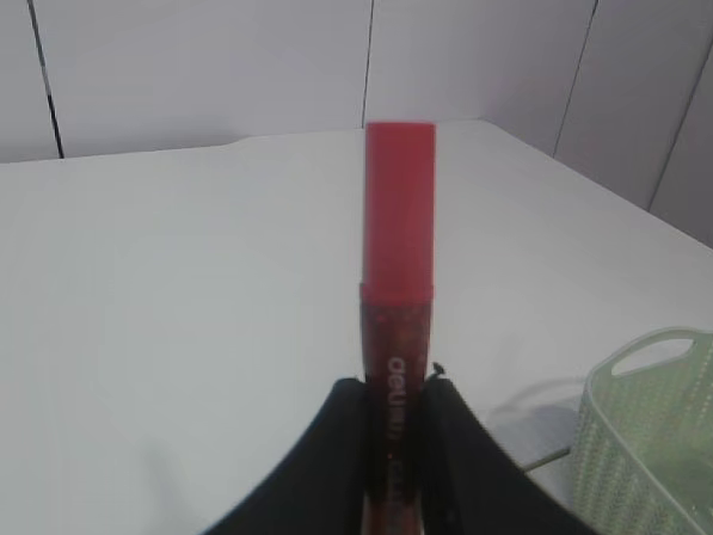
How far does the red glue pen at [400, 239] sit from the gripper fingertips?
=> From the end effector fingertips to the red glue pen at [400, 239] it is 0.041 m.
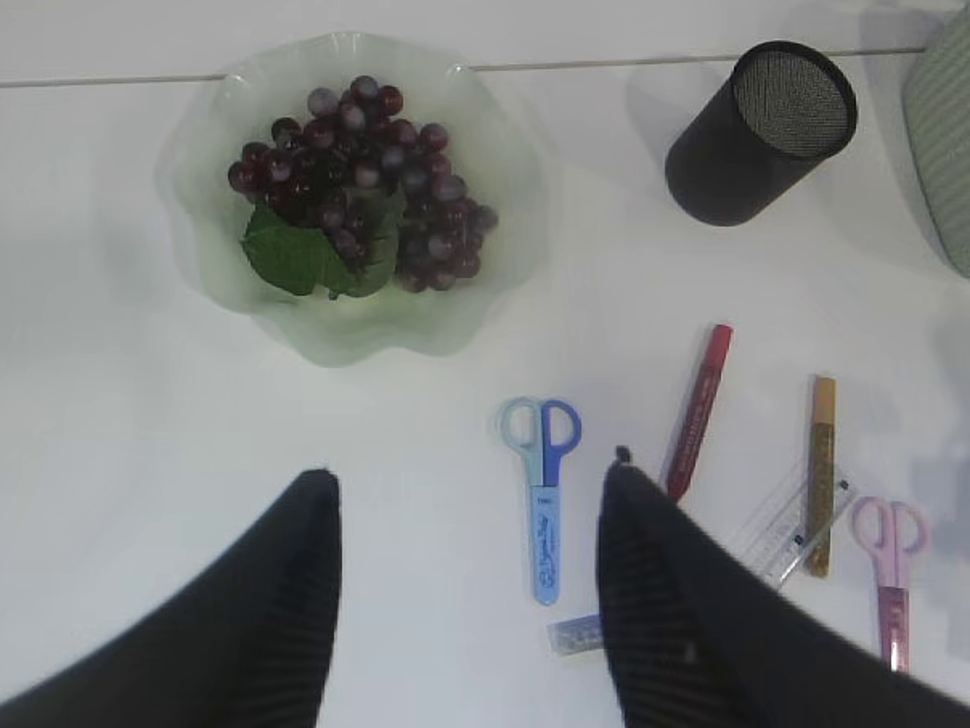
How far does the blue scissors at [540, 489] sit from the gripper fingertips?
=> From the end effector fingertips to the blue scissors at [540, 489] it is 0.378 m.
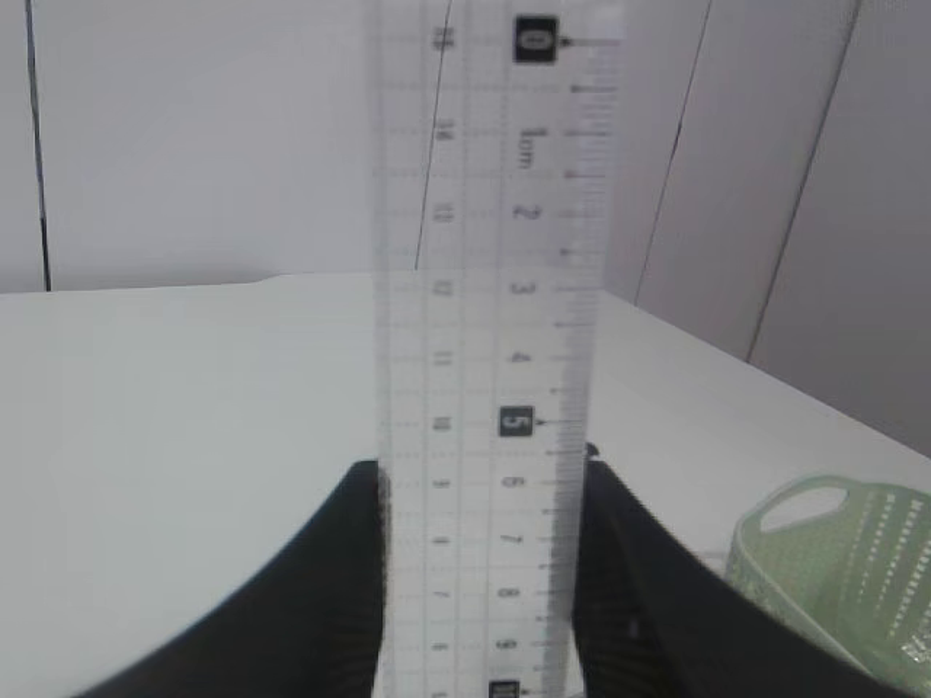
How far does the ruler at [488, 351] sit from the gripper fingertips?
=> From the end effector fingertips to the ruler at [488, 351] it is 0.033 m.
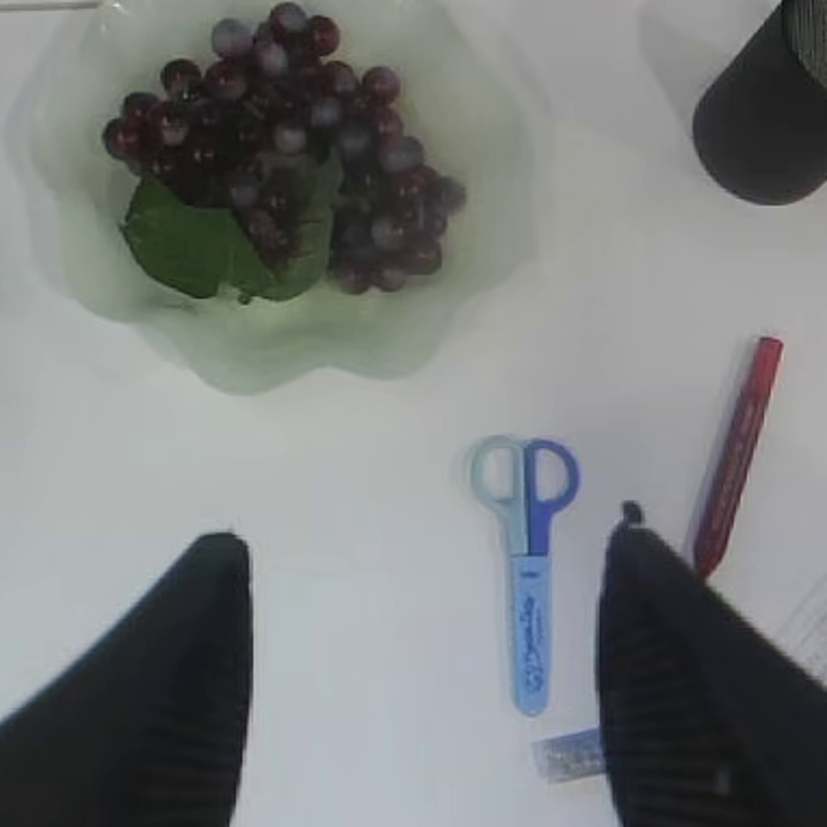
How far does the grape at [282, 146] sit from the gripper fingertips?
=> From the end effector fingertips to the grape at [282, 146] it is 0.394 m.
